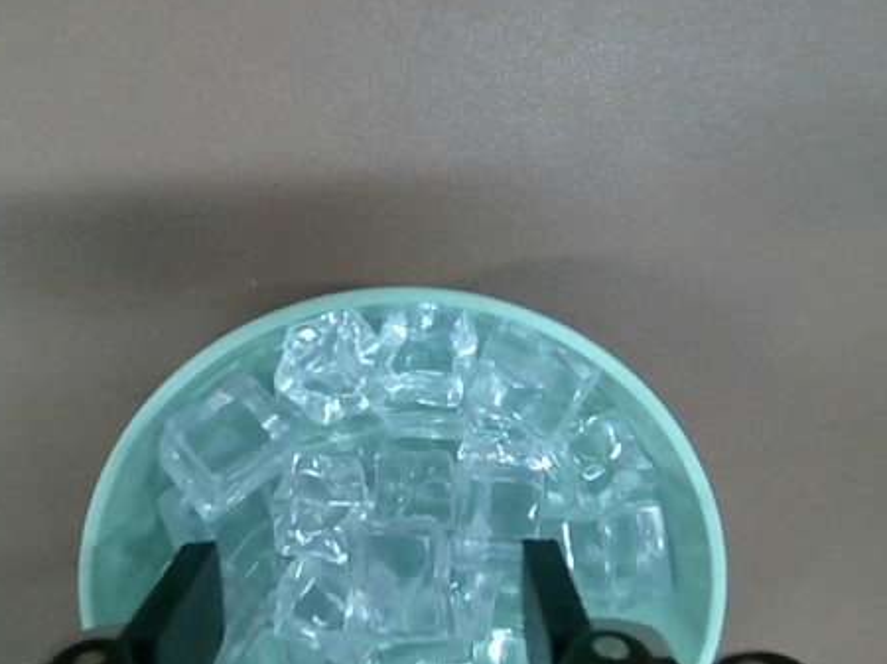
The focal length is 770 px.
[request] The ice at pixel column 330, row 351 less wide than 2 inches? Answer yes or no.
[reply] yes
